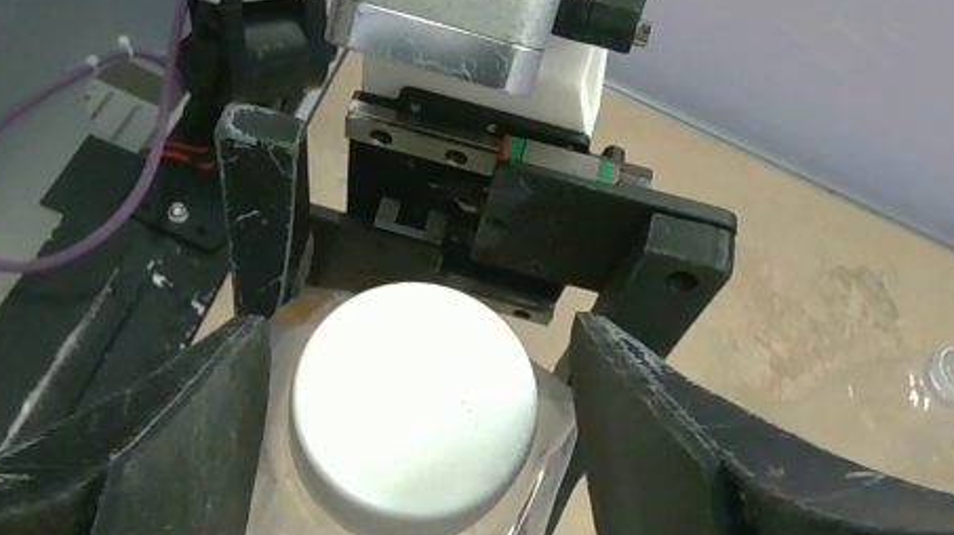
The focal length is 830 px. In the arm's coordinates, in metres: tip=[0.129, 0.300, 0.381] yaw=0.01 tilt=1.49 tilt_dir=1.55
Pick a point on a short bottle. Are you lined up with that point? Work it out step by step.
Short bottle: at (418, 451)
Going straight down, the gripper lands at: (419, 333)
Offset right in the picture ≈ -0.003 m
Offset up in the picture ≈ -0.026 m
Picture right, in the arm's axes = (cos(yaw), sin(yaw)) = (cos(0.01), sin(0.01)) = (1.000, 0.010)
Picture up, in the arm's axes = (-sin(yaw), cos(yaw)) = (-0.010, 1.000)
Move = offset right · picture right + offset up · picture up = -0.003 · (1.000, 0.010) + (-0.026) · (-0.010, 1.000) = (-0.003, -0.026) m
Goal = tip + move = (0.129, 0.300) + (-0.003, -0.026) = (0.126, 0.274) m
Distance to move = √((-0.003)² + (-0.026)²) = 0.026 m
Lined up (within 0.02 m)? 0.026 ≥ 0.02, so no
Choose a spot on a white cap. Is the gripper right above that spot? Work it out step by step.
White cap: at (413, 409)
Going straight down, the gripper lands at: (419, 333)
Offset right in the picture ≈ -0.004 m
Offset up in the picture ≈ -0.019 m
Picture right, in the arm's axes = (cos(yaw), sin(yaw)) = (cos(0.01), sin(0.01)) = (1.000, 0.010)
Picture up, in the arm's axes = (-sin(yaw), cos(yaw)) = (-0.010, 1.000)
Move = offset right · picture right + offset up · picture up = -0.004 · (1.000, 0.010) + (-0.019) · (-0.010, 1.000) = (-0.004, -0.019) m
Goal = tip + move = (0.129, 0.300) + (-0.004, -0.019) = (0.125, 0.281) m
Distance to move = √((-0.004)² + (-0.019)²) = 0.019 m
Lined up (within 0.02 m)? 0.019 < 0.02, so yes
